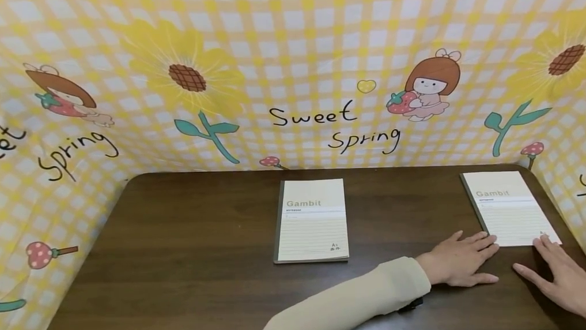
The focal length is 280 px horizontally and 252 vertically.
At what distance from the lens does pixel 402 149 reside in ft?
2.061

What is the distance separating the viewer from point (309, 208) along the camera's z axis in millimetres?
603

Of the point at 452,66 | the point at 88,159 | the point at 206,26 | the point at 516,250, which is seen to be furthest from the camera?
the point at 88,159

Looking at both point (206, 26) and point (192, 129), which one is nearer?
point (206, 26)

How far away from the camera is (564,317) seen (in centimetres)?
40.5

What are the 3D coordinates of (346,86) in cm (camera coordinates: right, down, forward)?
(9.2, -14.6, 47.7)

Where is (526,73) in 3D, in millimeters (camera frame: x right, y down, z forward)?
(400, -175, 448)

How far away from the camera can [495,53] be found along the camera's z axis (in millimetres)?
422

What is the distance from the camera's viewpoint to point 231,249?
23.17 inches

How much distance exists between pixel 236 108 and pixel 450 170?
1.739ft

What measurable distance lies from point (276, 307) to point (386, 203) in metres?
0.324

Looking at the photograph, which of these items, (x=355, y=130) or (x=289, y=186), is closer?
(x=355, y=130)

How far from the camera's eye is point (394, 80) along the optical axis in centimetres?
47.3

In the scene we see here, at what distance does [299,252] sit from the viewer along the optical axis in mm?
535

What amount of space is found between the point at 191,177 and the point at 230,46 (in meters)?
0.434

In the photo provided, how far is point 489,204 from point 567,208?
150 millimetres

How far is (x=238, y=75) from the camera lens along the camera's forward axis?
45.6 centimetres

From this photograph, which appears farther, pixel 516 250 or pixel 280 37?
pixel 516 250

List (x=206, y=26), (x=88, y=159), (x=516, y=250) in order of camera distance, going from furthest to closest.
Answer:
1. (x=88, y=159)
2. (x=516, y=250)
3. (x=206, y=26)

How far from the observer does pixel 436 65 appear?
451 mm

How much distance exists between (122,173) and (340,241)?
0.577 m

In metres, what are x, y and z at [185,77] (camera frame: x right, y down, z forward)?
(-0.170, -0.154, 0.491)

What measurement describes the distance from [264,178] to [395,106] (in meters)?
0.368
